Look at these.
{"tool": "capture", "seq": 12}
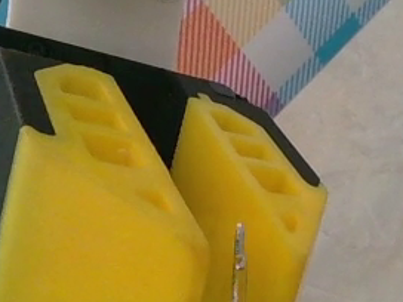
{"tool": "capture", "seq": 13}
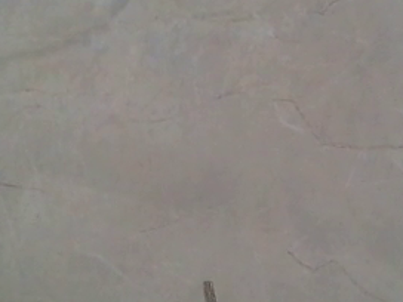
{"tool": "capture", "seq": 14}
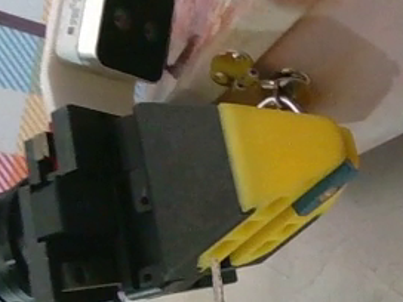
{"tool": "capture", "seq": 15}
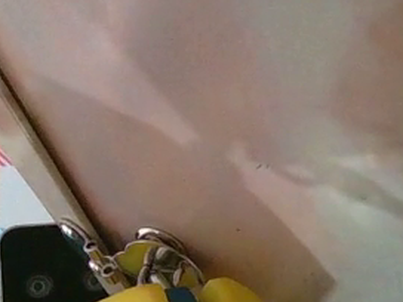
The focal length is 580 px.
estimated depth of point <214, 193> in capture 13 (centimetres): 18.8
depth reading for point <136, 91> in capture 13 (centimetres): 20.7
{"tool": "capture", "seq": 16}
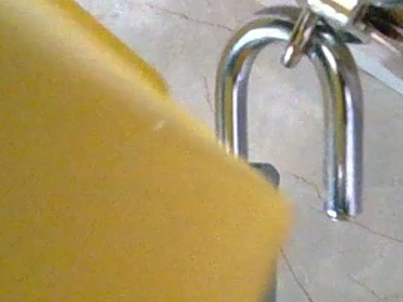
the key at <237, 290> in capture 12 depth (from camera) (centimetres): 9.8
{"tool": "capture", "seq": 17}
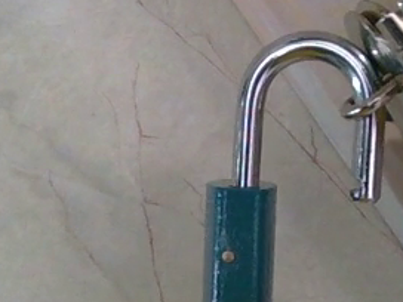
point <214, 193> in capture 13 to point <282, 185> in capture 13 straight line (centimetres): 2.2
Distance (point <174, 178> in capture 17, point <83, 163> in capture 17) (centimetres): 2.0
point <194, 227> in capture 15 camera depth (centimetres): 12.9
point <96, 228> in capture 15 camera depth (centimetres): 14.2
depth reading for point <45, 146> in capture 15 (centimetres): 12.5
